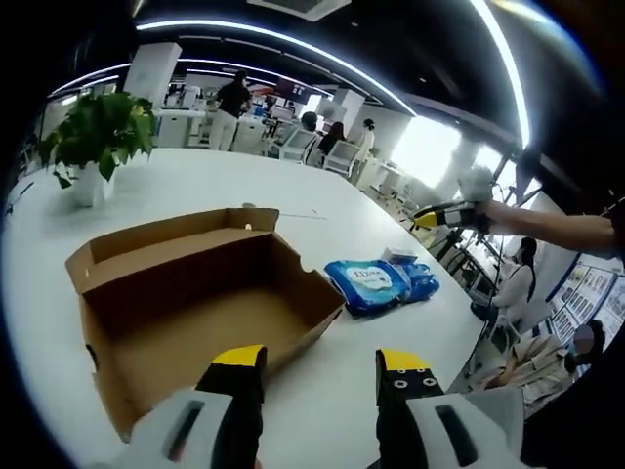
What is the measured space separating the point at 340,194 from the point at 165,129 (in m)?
2.791

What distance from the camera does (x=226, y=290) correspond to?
292 millimetres

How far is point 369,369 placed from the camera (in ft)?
0.920

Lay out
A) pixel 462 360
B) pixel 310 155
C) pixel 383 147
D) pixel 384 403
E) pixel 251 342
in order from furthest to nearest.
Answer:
1. pixel 383 147
2. pixel 310 155
3. pixel 462 360
4. pixel 251 342
5. pixel 384 403

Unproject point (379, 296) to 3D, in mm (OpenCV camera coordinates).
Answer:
(108, 79, 368)

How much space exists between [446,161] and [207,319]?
471.9 centimetres

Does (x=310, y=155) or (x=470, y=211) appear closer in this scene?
(x=470, y=211)

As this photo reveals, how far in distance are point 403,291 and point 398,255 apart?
0.377 feet

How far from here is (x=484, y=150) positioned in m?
2.728

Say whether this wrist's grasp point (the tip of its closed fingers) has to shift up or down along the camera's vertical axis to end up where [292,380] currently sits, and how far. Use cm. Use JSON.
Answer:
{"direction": "down", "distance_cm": 11.3}

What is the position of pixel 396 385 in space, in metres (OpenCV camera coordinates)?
(0.035, 0.060, 0.076)

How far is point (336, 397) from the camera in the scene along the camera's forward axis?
0.747ft

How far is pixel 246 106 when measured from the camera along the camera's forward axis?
203.1 centimetres

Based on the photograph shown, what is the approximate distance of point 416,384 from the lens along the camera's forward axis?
0.074 m

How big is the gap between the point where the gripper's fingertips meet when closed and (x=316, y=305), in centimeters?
16.4

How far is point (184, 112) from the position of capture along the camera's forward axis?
6.453ft

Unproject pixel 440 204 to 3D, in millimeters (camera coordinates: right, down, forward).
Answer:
(269, -111, 399)

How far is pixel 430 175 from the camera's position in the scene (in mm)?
3771

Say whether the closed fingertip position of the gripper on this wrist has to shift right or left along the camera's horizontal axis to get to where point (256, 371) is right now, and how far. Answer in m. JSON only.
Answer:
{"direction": "left", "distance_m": 0.026}

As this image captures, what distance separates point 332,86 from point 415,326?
20.725 feet

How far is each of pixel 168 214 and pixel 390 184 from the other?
4276 mm

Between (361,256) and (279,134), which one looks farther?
(279,134)

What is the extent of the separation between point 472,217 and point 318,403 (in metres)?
0.410

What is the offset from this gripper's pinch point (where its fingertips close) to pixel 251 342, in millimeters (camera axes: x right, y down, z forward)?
(-90, 67, 120)

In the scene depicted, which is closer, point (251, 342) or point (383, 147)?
point (251, 342)

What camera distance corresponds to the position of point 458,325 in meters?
0.463

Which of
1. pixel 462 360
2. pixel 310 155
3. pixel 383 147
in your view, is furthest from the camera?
pixel 383 147
